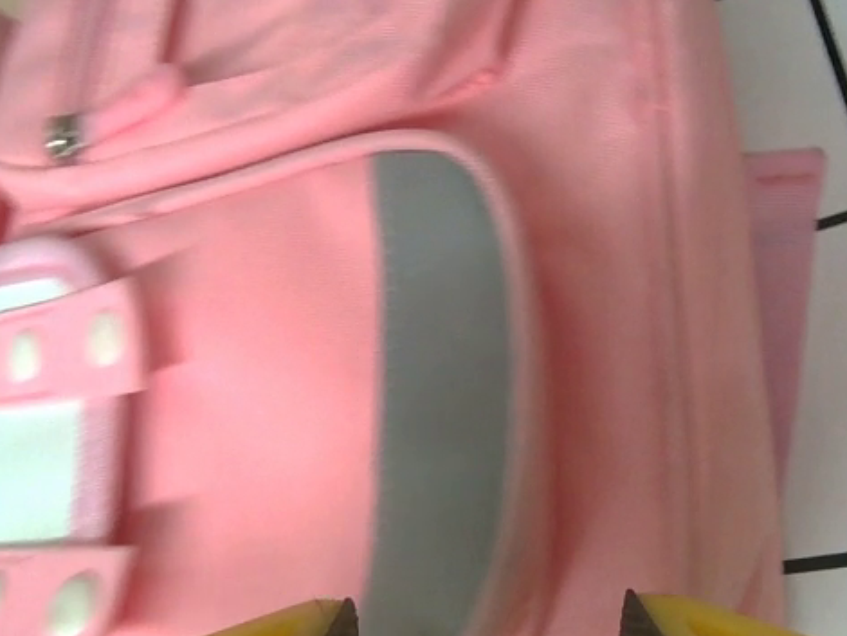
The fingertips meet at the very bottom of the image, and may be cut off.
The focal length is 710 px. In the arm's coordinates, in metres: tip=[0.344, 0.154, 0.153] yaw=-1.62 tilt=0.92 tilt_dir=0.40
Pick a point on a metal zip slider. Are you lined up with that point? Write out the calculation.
Metal zip slider: at (63, 128)
Where the gripper would land if lowered vertically: (593, 628)
Gap right in the image ≈ -0.122 m
Gap up in the image ≈ 0.125 m
Image right, in the arm's axes = (cos(yaw), sin(yaw)) = (cos(-1.62), sin(-1.62)) = (-0.049, -0.999)
Image up, in the arm's axes = (-sin(yaw), cos(yaw)) = (0.999, -0.049)
Move = gap right × image right + gap up × image up = -0.122 × (-0.049, -0.999) + 0.125 × (0.999, -0.049) = (0.131, 0.116) m
New position = tip + move = (0.344, 0.154) + (0.131, 0.116) = (0.475, 0.270) m
Distance to move = √(0.131² + 0.116²) = 0.175 m
Lined up (within 0.02 m)? 0.175 ≥ 0.02, so no
